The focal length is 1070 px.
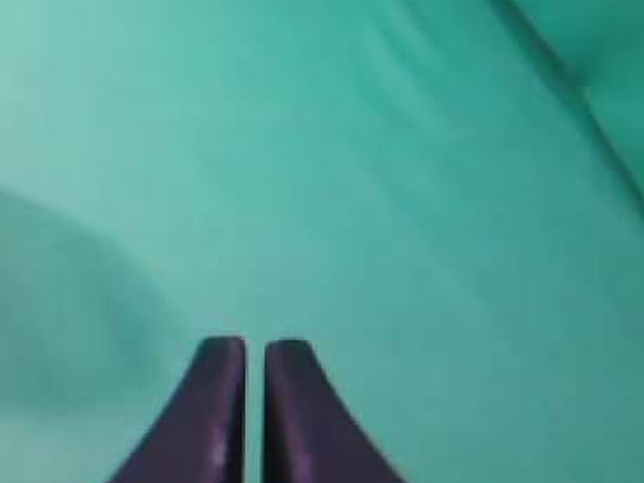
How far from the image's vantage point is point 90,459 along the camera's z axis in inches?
10.18

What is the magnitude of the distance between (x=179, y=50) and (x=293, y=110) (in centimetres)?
5.4

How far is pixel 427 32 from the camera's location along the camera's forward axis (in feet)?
1.579

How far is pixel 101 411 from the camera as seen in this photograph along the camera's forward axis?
0.270m

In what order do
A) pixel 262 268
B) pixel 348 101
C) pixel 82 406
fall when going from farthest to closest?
pixel 348 101
pixel 262 268
pixel 82 406

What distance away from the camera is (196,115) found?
0.386 meters

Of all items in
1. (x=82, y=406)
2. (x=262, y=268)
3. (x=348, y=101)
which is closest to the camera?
(x=82, y=406)

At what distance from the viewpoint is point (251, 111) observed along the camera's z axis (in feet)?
1.304

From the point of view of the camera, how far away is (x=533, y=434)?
0.305m

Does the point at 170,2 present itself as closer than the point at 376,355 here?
No

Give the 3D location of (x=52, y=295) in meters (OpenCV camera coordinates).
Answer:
(-0.076, 0.015, 0.297)

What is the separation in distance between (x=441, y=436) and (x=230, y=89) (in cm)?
17.0

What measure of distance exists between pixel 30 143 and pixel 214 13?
129mm

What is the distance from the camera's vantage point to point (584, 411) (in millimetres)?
318

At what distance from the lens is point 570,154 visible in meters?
0.425

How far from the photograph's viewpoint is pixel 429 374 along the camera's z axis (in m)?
0.313

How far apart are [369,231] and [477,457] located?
9.2 centimetres

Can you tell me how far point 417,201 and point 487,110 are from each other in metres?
0.080

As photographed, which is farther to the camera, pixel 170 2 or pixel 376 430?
pixel 170 2

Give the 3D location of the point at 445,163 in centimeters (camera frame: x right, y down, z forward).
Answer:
(4.6, -2.9, 40.2)

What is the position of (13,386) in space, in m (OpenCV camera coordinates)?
(-0.078, 0.037, 0.269)

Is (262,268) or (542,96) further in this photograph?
(542,96)

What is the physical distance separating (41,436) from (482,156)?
21.5 cm
